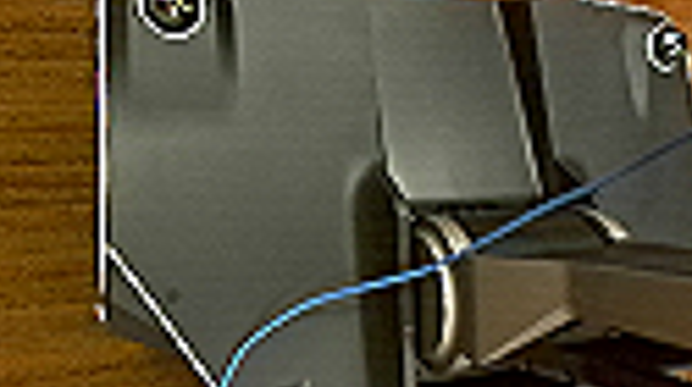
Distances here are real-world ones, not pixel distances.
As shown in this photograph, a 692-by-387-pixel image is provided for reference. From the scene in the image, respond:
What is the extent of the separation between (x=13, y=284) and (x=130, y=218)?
0.552 ft

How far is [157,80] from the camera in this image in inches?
16.11

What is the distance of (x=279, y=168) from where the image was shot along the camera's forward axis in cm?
42.3

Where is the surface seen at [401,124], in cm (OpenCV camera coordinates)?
(5.5, -6.8, 49.4)

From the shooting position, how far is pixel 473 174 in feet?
1.666

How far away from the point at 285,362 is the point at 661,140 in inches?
19.31

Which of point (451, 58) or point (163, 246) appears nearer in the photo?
point (163, 246)

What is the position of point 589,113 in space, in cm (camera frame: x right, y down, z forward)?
(26.8, -8.9, 53.6)

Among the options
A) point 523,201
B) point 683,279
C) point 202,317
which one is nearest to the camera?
point 683,279

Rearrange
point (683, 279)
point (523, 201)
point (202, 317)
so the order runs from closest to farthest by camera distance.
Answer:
1. point (683, 279)
2. point (202, 317)
3. point (523, 201)

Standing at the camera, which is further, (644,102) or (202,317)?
(644,102)

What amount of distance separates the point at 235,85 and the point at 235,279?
0.159 metres

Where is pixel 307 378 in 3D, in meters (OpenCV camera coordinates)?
(-0.030, 0.145, 0.394)

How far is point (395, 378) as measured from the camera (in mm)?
406

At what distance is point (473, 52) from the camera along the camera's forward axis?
0.547 m

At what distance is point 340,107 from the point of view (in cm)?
44.5

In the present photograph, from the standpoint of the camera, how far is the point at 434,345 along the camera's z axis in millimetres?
362

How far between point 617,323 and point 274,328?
0.812 feet

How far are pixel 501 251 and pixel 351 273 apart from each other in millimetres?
128

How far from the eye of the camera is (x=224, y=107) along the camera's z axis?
42.1cm

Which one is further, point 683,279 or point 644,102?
point 644,102

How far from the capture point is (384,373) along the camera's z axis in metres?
0.405

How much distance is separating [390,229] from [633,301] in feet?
0.725
